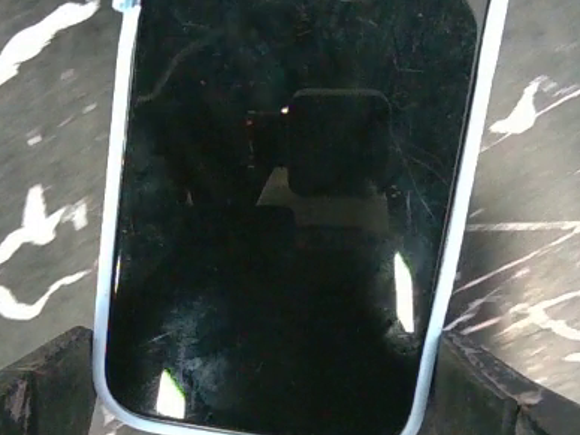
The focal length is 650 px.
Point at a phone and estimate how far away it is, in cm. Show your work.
Pixel: (307, 62)
Opposite edges: (110, 133), (469, 189)
Size in pixels = √((469 − 110)² + (189 − 133)²) = 363 px
Real size ≈ 7.6 cm
Depth = focal length × real size ÷ size in pixels = 650 × 7.6 ÷ 363 = 13.6 cm
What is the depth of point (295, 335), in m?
0.141
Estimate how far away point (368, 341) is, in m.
0.140
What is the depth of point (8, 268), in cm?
16.2
